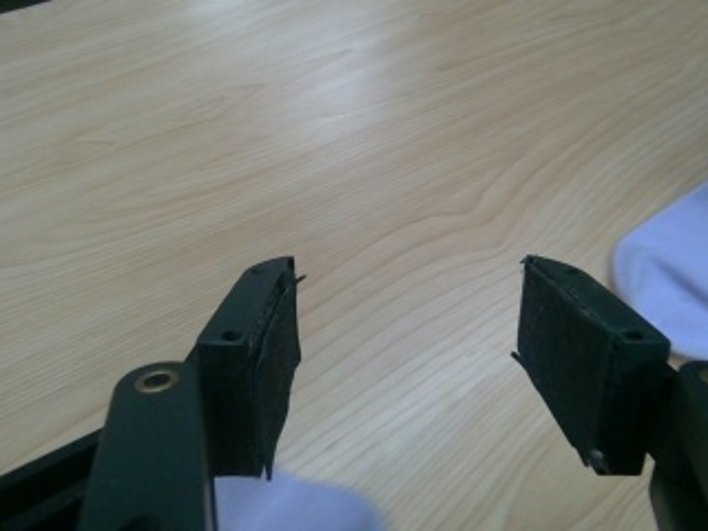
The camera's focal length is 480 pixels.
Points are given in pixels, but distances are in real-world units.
Input: Tell me how far it is between pixel 113,262 and pixel 111,56. Use a full sentence.
Output: As the crow flies, pixel 113,262 to pixel 111,56 is 0.181 metres.
Input: How far does the camera sit from pixel 76,47? Use a full sentence.
Output: Judging by eye, pixel 76,47 is 0.339 metres from the camera.
Input: Of the two, pixel 470,370 and pixel 689,107, which one is farther back? Use a full sentence.
Output: Comparing how far pixel 470,370 and pixel 689,107 are from the camera, the farther is pixel 689,107.
Input: What's the distance from my viewpoint to pixel 308,505? Use a full sentence.
Output: The range from the camera to pixel 308,505 is 0.169 metres.
Input: Which is closer to where the photo was taken from, pixel 27,297 or pixel 111,56? Use a full sentence.
Output: Depth-wise, of pixel 27,297 and pixel 111,56, the nearer is pixel 27,297.
Input: Pixel 113,262 is how far from the camera? Use a full sentence.
Output: Pixel 113,262 lies at roughly 0.235 metres from the camera.
Input: Estimate the true distance between pixel 308,505 and pixel 470,370. Use a full sentence.
Output: The estimated distance from pixel 470,370 to pixel 308,505 is 0.084 metres.
